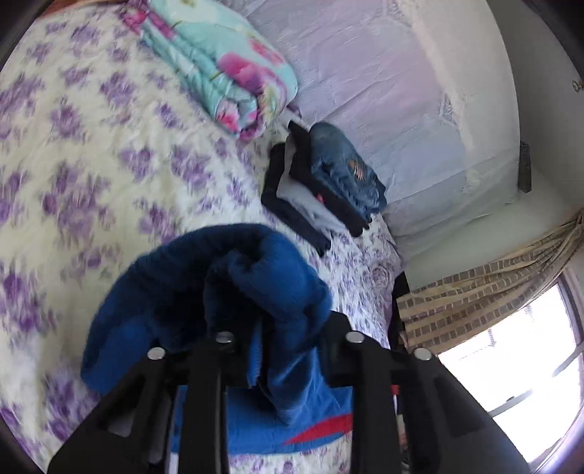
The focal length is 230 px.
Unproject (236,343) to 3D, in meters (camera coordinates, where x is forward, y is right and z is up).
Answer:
(0.075, -0.019, -0.038)

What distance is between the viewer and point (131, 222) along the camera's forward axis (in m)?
0.167

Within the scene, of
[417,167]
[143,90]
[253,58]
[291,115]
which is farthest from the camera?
[417,167]

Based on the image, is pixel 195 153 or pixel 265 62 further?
pixel 265 62

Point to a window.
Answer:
(518, 368)

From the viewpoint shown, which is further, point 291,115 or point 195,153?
point 291,115

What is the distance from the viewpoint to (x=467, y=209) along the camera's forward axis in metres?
0.944

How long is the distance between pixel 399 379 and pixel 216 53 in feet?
1.494

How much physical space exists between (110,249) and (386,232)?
3.519ft

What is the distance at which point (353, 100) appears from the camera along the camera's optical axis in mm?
653

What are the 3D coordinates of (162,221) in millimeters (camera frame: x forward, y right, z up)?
(198, -126, 18)

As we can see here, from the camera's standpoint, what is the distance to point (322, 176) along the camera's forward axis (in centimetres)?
42.0

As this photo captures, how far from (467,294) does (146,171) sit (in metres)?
1.162

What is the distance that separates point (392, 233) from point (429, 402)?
3.709 ft

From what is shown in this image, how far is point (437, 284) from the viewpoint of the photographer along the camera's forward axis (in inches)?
34.70

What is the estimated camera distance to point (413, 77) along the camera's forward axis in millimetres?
552

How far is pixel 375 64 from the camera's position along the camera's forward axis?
54.5 cm

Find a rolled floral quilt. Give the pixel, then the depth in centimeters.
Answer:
(222, 69), 29.1 centimeters

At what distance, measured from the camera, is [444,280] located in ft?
2.860
